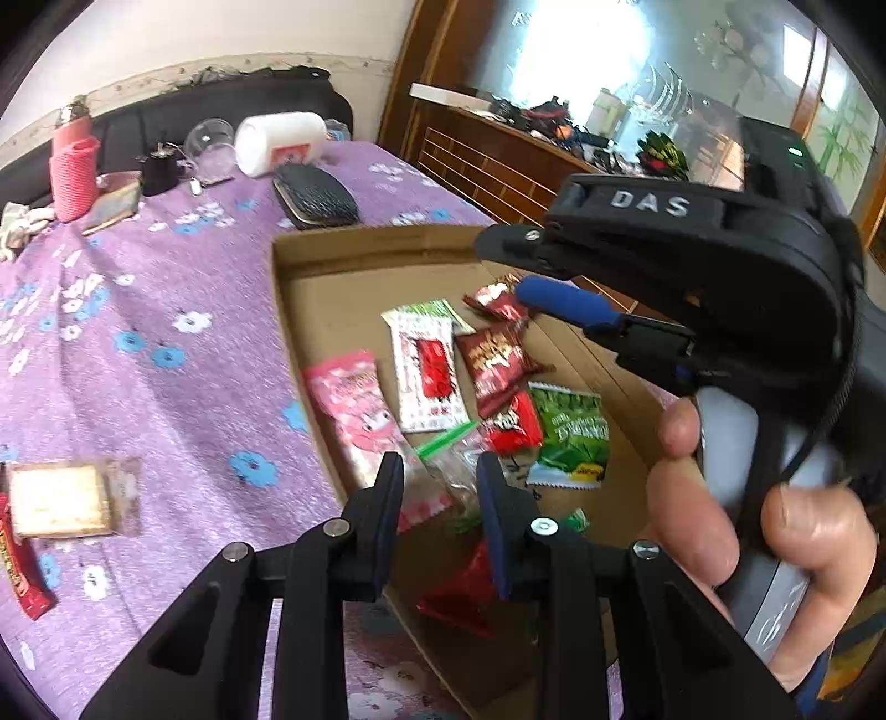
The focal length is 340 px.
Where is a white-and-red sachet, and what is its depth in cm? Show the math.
Pixel: (429, 377)
Endpoints: (396, 374), (454, 365)
Apparent size = sqrt((454 - 396)**2 + (374 - 365)**2) = 59 px
True size ~ 3.3 cm
Depth = focal length * true size / apparent size = 340 * 3.3 / 59 = 19.0 cm
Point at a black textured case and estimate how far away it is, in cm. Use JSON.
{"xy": [316, 195], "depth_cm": 27.2}
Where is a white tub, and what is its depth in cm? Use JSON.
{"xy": [280, 142], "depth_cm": 31.8}
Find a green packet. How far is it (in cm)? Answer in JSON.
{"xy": [573, 438], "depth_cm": 17.3}
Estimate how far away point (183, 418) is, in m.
0.142
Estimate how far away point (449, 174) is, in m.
1.052
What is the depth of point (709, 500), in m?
0.067
